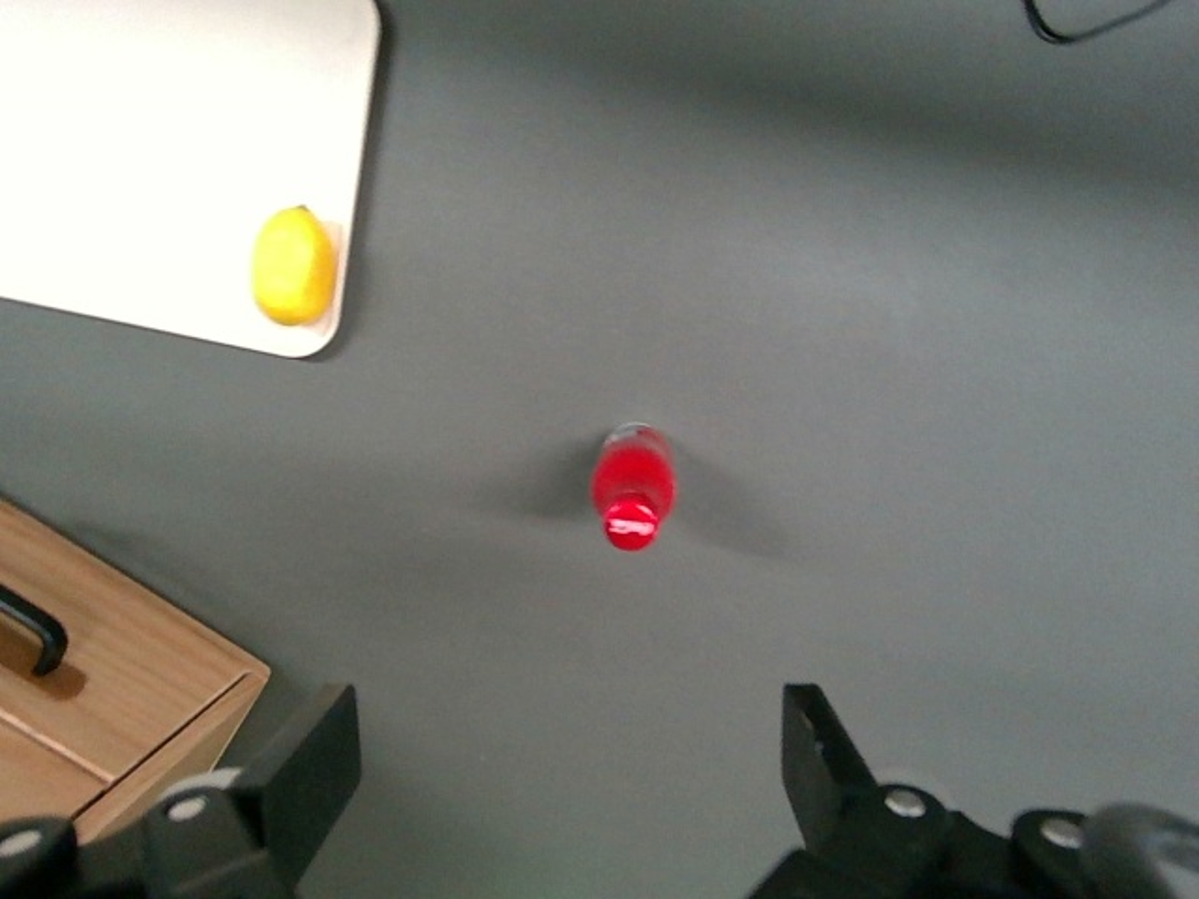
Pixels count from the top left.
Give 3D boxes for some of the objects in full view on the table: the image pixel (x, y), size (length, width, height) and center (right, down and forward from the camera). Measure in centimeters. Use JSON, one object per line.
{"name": "red bottle", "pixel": [634, 482], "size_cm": [4.6, 4.5, 18.6], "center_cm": [2.2, 1.2, 46.1]}

